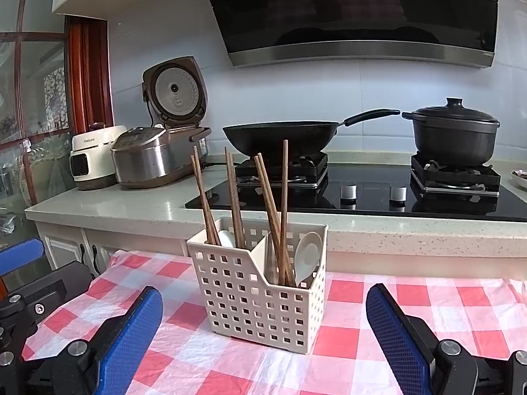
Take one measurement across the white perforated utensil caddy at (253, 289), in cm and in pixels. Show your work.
True size ~ 16.0 cm
Endpoints: (249, 340), (260, 220)
Size in the image = sqrt((260 - 249)**2 + (340 - 220)**2) = 121 px
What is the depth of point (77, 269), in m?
0.131
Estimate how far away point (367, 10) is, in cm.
64.0
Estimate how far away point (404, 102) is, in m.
0.849
